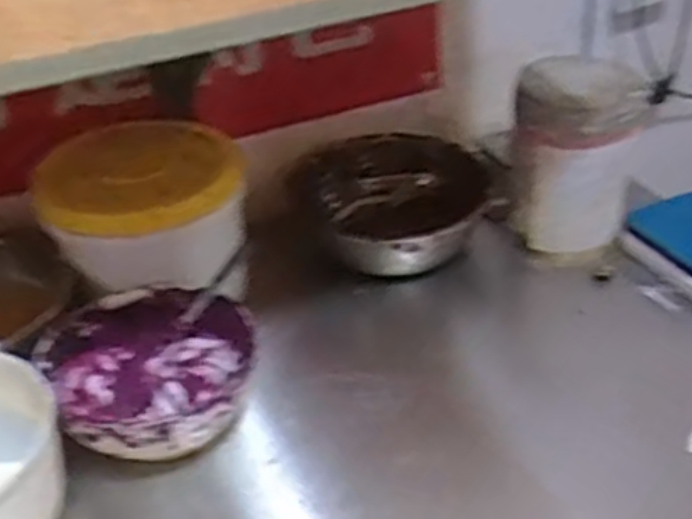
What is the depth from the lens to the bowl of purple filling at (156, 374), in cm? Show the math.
Edge pixels: (30, 360), (255, 360)
Actual size across the view ≈ 19.7 cm
Size in the image = 255 - 30 = 225 px
Focal length ≈ 840 px
Distance = focal length × actual size / size in the image = 840 × 19.7 / 225 = 73.5 cm
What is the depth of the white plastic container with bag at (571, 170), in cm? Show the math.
Edge pixels: (584, 56), (571, 260)
Actual size across the view ≈ 22.0 cm
Size in the image = √((584 - 571)² + (260 - 56)²) = 204 px
Distance = focal length × actual size / size in the image = 840 × 22.0 / 204 = 90.6 cm
